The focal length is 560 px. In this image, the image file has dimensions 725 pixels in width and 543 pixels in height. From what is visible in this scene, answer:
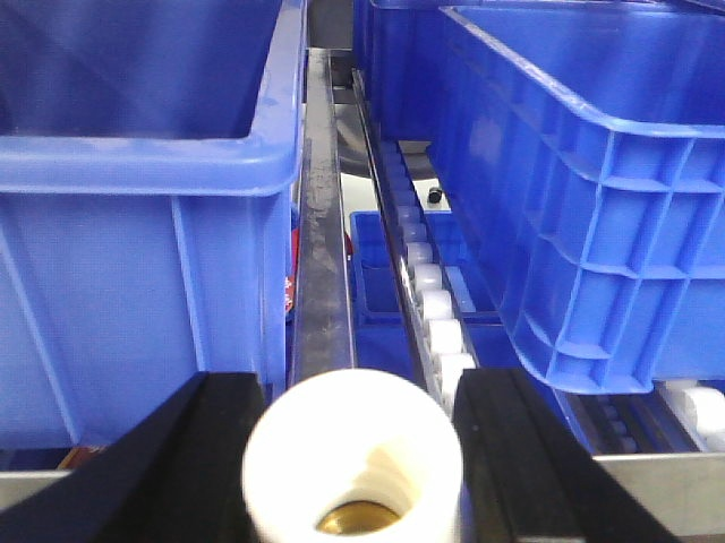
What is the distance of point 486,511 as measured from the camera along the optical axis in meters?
0.082

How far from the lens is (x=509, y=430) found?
0.291 ft

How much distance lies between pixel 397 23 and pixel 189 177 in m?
0.489

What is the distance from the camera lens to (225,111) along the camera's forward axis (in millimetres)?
616

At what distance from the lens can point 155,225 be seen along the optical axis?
206 millimetres

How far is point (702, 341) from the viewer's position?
319 millimetres

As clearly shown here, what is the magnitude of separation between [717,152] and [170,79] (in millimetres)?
513

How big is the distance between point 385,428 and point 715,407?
0.305 m

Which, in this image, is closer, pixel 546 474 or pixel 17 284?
pixel 546 474

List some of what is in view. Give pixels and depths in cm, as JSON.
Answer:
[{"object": "ribbed blue box", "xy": [589, 192], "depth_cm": 28.5}, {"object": "steel divider", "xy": [323, 284], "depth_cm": 39.8}, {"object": "blue box wall", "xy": [137, 273], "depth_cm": 22.0}, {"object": "white valve", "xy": [354, 458], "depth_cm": 9.6}]

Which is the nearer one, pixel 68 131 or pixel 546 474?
pixel 546 474

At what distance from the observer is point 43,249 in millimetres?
211

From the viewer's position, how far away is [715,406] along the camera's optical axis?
1.041ft

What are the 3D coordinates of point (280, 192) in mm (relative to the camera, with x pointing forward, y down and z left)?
(209, -20, 27)

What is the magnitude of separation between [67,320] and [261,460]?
0.589 feet

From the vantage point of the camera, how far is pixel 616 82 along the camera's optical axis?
642 mm

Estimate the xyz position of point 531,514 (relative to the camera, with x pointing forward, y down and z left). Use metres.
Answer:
(0.069, 0.033, -0.022)

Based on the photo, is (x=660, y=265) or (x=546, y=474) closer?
(x=546, y=474)
